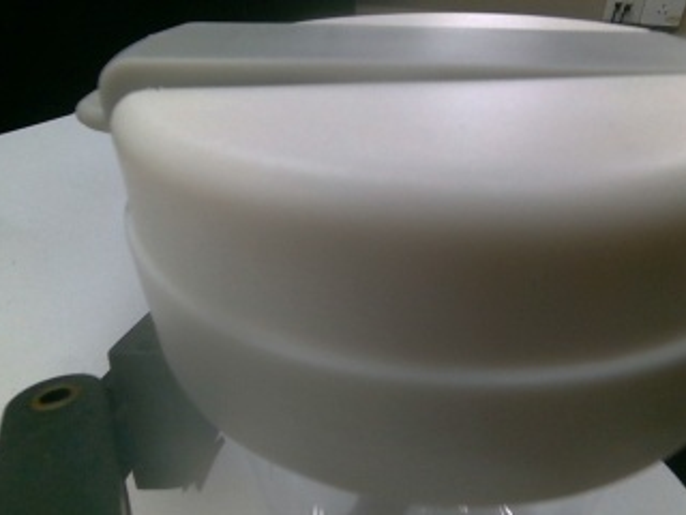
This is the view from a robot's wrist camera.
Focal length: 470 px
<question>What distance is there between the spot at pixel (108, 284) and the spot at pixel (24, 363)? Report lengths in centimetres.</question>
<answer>Just about 6 cm.</answer>
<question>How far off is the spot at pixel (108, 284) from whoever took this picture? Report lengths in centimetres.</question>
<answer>Somewhere near 26 cm.</answer>
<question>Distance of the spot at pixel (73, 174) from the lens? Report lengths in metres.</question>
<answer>Its depth is about 0.37 m.</answer>
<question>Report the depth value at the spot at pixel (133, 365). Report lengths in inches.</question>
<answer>I'd say 3 in.</answer>
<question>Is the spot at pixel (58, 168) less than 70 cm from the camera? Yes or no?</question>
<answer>Yes.</answer>
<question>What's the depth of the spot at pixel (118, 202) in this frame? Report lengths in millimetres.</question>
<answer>334 mm or so.</answer>
